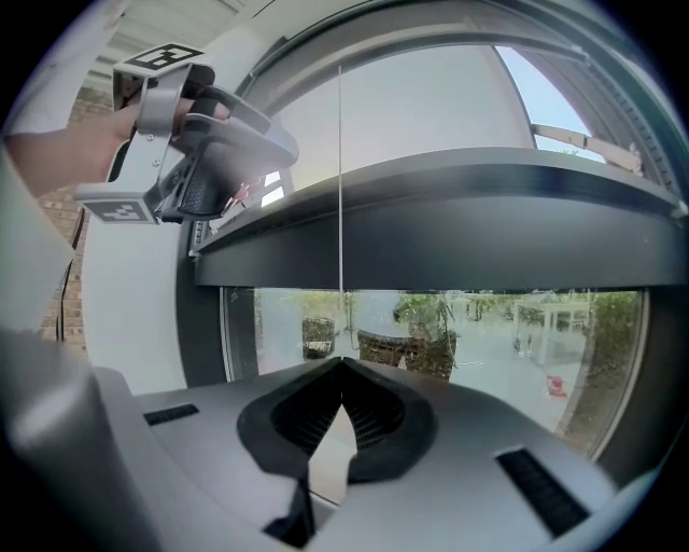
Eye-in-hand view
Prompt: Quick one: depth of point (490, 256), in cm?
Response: 8.0 cm, roughly.

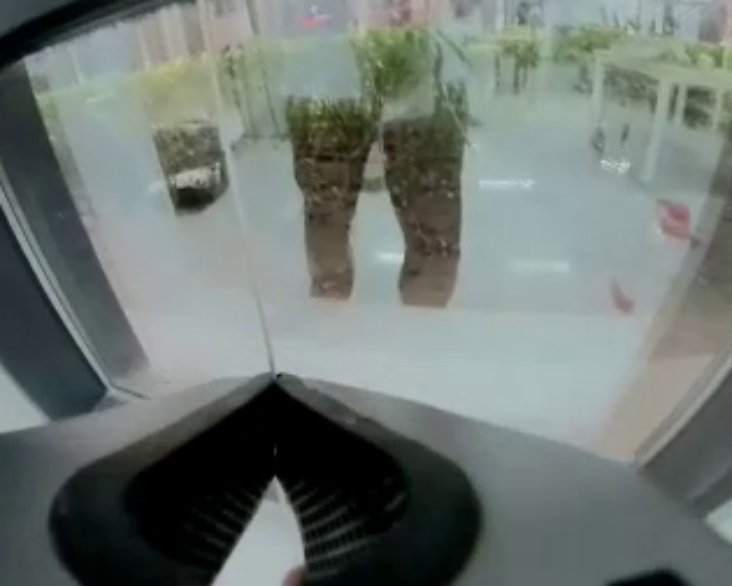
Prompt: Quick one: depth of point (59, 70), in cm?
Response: 20.6 cm, roughly.

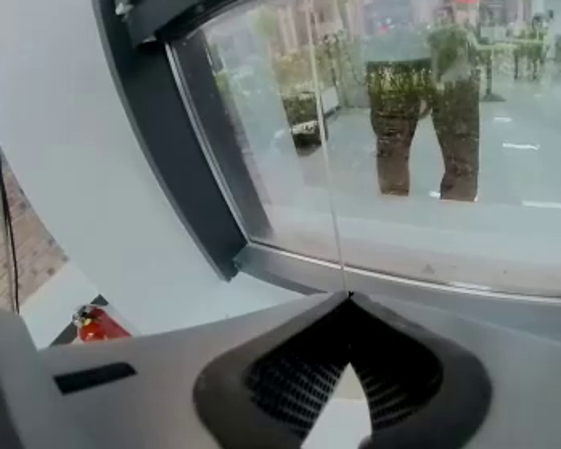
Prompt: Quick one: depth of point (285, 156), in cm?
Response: 48.5 cm, roughly.

